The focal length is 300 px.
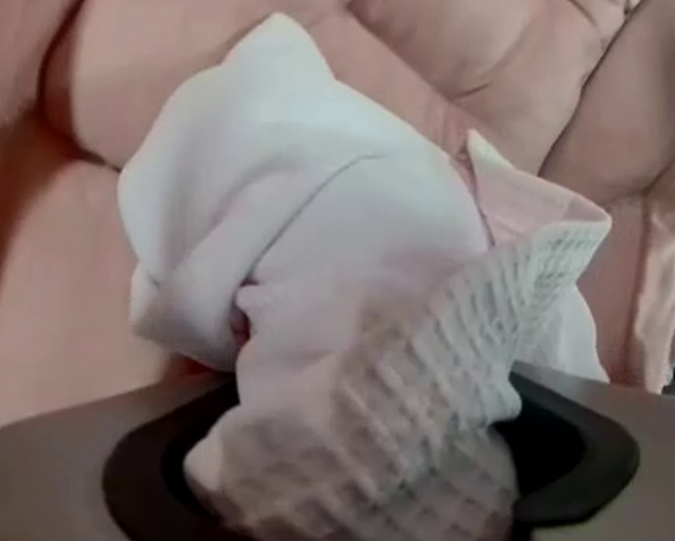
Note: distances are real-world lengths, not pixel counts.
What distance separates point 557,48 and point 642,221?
172mm

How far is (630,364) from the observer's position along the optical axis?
0.539 feet

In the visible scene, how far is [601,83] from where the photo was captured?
174 millimetres

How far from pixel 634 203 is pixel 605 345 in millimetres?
136

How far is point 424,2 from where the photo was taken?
0.413 feet

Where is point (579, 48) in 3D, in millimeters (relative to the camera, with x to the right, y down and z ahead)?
(199, -180, 153)

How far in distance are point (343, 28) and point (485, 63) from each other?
10.6cm

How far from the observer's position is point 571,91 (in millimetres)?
173

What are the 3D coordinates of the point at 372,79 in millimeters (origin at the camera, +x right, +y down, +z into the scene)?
(19, -114, 154)

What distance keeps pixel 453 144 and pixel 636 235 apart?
0.19m

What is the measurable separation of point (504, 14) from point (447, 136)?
0.331ft

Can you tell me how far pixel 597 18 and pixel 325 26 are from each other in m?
0.25

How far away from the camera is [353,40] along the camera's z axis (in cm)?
13.7

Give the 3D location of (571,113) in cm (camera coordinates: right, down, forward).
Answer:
(20.4, -13.3, 18.8)

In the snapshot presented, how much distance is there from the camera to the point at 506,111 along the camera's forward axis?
0.588 feet

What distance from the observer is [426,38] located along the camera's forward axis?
14.4 centimetres

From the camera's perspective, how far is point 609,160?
0.19 meters

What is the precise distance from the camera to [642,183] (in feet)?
0.59
